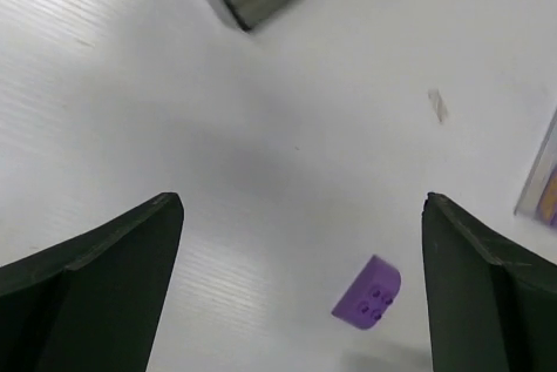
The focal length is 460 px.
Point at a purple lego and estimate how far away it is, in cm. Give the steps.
Location: (374, 290)
Endpoints: (350, 323), (392, 266)
Size in pixels = sqrt((392 - 350)^2 + (323 - 266)^2) = 71 px
Actual size ≈ 6.2 cm
Depth = focal length * actual size / size in pixels = 460 * 6.2 / 71 = 40.2 cm
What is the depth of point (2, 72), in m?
0.268
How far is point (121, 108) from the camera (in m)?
0.296
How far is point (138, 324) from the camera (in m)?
0.111
